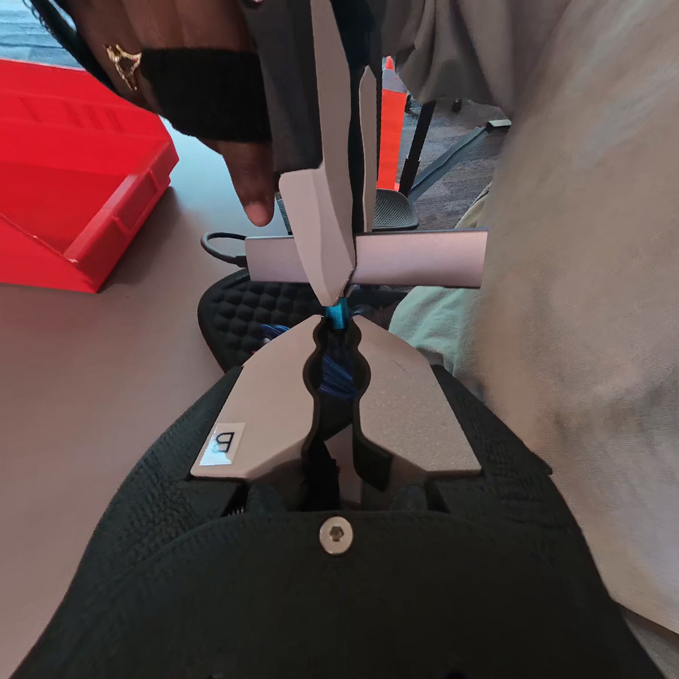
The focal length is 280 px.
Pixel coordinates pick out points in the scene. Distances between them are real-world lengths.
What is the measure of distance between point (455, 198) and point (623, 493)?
1777mm

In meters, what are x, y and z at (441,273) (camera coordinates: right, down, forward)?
(0.039, -0.025, 0.109)

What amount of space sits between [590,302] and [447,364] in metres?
0.107

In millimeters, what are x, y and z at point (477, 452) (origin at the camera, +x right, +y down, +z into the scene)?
(34, 28, 70)

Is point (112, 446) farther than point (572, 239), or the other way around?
point (112, 446)

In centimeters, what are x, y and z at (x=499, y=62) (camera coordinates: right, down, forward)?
(13.0, -22.5, 23.1)

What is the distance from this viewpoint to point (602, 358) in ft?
0.546

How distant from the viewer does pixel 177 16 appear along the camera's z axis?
0.080 meters

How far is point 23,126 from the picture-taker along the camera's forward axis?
0.328 m

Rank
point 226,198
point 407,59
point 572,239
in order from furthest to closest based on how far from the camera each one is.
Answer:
point 226,198 > point 407,59 > point 572,239

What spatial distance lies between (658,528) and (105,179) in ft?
1.937

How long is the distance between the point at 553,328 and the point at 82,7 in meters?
0.259

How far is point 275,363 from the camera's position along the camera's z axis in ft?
0.341

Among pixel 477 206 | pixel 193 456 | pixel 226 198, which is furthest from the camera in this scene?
pixel 226 198

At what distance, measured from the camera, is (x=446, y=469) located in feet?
0.216

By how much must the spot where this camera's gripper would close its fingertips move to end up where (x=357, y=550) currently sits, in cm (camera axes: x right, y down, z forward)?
(0.4, 4.0, -10.8)

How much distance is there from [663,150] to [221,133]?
0.209 metres

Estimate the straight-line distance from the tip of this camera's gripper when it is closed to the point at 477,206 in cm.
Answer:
26.6

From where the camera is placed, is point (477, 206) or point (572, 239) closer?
point (572, 239)

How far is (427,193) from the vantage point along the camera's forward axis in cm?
164.7

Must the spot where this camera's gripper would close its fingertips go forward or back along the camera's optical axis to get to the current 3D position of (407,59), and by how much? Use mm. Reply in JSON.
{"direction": "forward", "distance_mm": 95}

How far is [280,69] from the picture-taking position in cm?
7.2

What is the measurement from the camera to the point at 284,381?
0.096 meters

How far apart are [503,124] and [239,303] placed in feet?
8.571

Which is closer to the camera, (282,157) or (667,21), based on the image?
(282,157)

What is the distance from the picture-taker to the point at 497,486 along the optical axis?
0.202ft

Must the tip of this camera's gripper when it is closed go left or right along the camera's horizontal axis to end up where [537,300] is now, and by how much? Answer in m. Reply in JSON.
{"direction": "right", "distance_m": 0.135}
